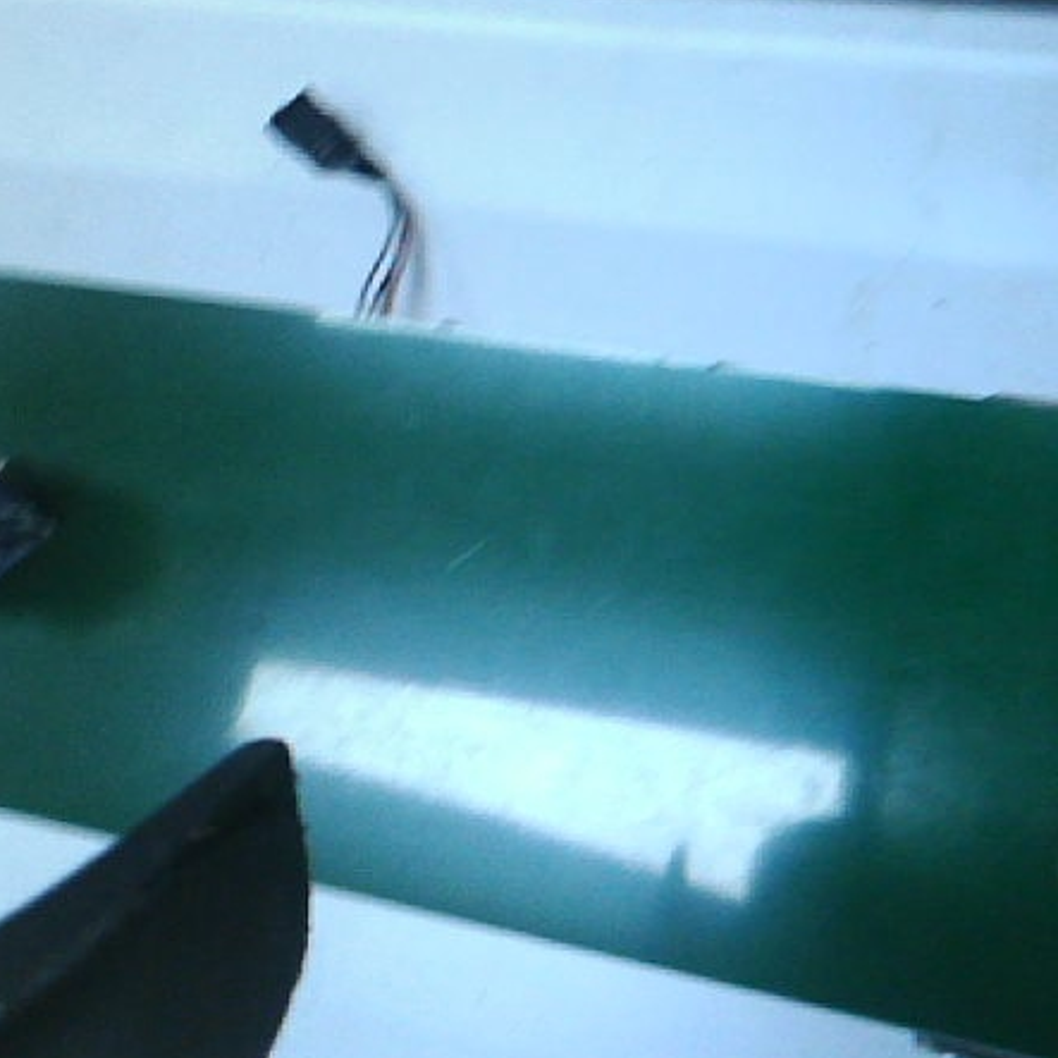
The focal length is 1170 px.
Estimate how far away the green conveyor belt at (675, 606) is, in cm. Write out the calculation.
True size ≈ 13.7 cm
Edge pixels: (632, 955), (704, 374)
Apparent size = sqrt((704 - 632)^2 + (955 - 374)^2) = 585 px
Distance from the camera = focal length * true size / apparent size = 1170 * 13.7 / 585 = 27.4 cm
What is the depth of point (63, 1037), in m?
0.072
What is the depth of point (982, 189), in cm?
37.8
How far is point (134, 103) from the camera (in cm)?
43.3
